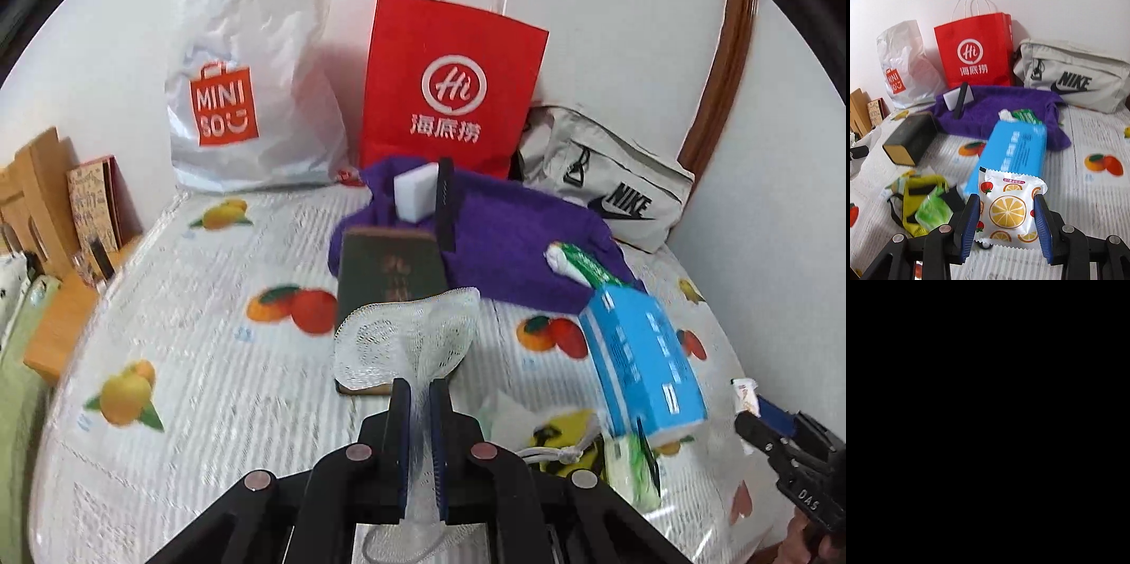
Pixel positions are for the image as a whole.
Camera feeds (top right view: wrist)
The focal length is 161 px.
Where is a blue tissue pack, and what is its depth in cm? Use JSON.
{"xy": [1016, 152], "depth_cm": 21.8}
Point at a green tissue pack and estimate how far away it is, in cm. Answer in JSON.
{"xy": [932, 210], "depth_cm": 17.3}
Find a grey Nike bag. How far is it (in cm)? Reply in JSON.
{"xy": [1076, 77], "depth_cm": 36.2}
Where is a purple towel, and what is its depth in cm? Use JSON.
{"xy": [990, 104], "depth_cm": 45.0}
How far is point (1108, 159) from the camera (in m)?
0.270
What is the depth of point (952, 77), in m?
0.487
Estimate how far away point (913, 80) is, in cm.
42.1
